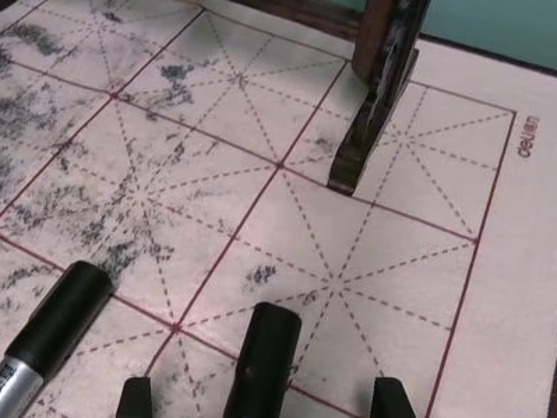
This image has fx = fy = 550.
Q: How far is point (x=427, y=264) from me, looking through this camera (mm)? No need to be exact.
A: 242
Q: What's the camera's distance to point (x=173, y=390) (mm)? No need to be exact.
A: 198
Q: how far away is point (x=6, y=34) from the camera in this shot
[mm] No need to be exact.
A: 319
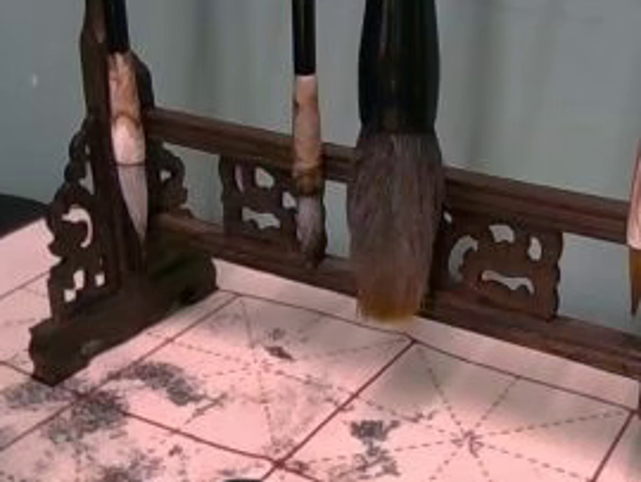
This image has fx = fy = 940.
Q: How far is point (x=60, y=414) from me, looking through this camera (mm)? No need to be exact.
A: 373
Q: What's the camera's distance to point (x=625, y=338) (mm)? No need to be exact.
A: 291
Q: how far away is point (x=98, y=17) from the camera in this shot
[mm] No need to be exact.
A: 357
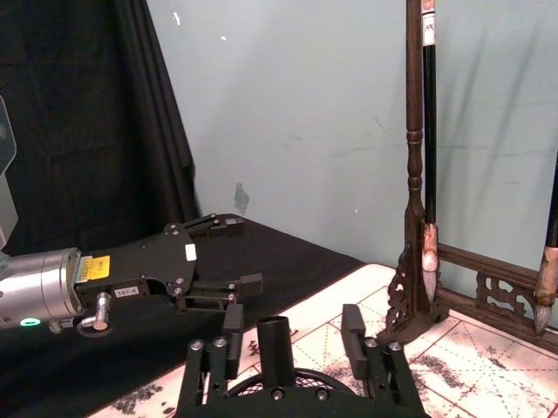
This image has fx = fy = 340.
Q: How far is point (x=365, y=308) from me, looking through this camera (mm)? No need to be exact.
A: 393
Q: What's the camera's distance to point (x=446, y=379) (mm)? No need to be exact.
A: 287
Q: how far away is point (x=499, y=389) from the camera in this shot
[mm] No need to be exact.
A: 271
